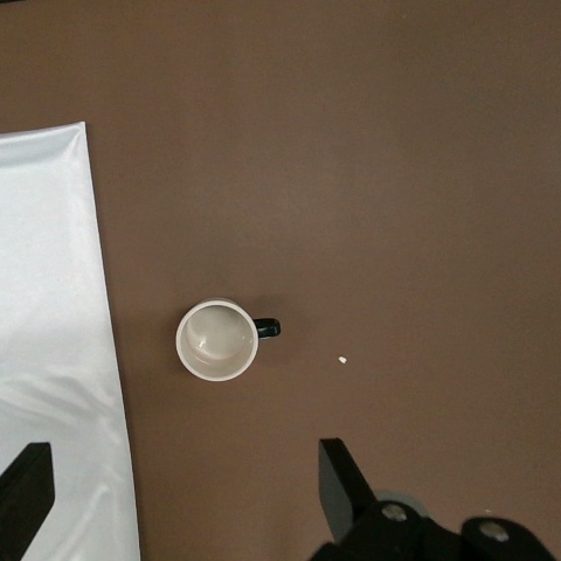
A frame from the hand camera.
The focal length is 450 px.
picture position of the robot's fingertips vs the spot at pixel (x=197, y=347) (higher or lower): lower
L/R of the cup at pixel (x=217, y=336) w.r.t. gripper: right
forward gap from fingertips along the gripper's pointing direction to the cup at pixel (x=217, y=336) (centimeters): 44
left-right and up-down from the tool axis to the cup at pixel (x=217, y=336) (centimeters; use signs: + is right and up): (2, -6)
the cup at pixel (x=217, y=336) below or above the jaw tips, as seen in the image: above
